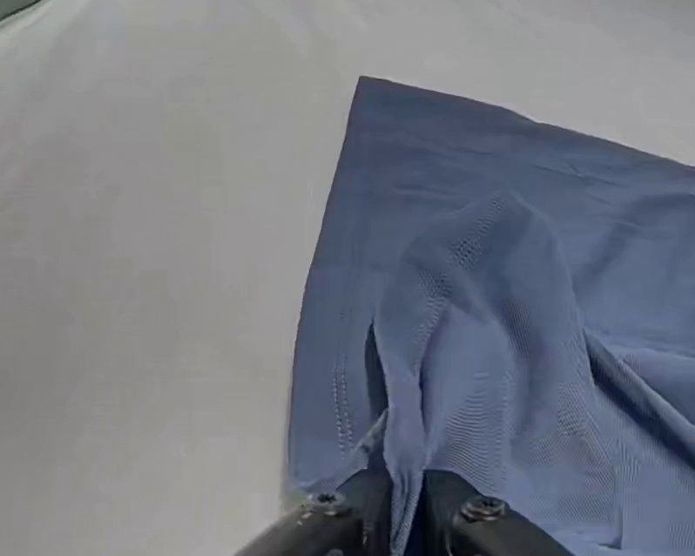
How far is the spot at pixel (97, 431) from me, looking through this camera? Answer: 16 cm.
How far is the spot at pixel (605, 270) from me, looking through this camera? Answer: 21 cm.
How far is the spot at pixel (250, 295) from me, looking through this camera? Answer: 20 cm.
